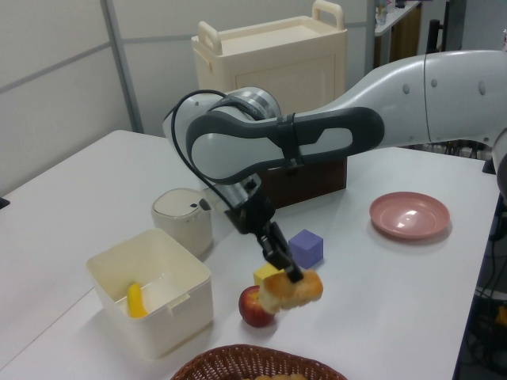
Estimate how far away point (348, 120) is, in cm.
57.5
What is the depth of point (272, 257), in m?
0.77
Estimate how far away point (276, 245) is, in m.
0.80
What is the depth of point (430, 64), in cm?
57.6
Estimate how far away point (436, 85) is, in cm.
56.2
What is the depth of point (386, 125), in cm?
58.4
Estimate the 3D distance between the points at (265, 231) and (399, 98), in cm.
31.1
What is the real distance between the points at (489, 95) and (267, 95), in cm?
30.1
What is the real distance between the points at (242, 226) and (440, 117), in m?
0.35
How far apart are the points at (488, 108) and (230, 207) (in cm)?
40.7
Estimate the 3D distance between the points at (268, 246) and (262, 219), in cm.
4.4
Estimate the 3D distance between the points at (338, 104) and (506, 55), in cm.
19.8
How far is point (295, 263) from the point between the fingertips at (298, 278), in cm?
3.1
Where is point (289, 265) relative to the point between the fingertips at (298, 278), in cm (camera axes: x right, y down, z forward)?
-1.7, -2.6, -2.5
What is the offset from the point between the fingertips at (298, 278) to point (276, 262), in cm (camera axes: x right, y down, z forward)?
-4.2, -3.7, -6.2
